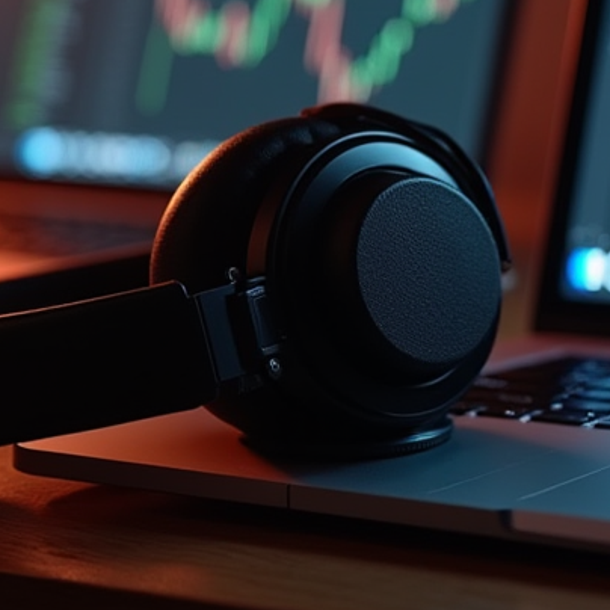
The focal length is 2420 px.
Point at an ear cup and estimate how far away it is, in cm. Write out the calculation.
Location: (345, 278)
Endpoints: (280, 121), (414, 450)
Span in the image = sqrt((414 - 280)^2 + (450 - 121)^2) = 355 px
True span ≈ 8.8 cm
Depth = focal length * true span / span in the image = 2420 * 8.8 / 355 = 60.0 cm
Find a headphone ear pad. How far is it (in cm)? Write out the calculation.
Location: (227, 201)
Endpoints: (160, 281), (299, 117)
Span in the image = sqrt((299 - 160)^2 + (281 - 117)^2) = 215 px
True span ≈ 5.4 cm
Depth = focal length * true span / span in the image = 2420 * 5.4 / 215 = 60.8 cm
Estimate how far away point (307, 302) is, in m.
0.597
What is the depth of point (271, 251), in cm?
59.7
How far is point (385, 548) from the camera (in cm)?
56.3
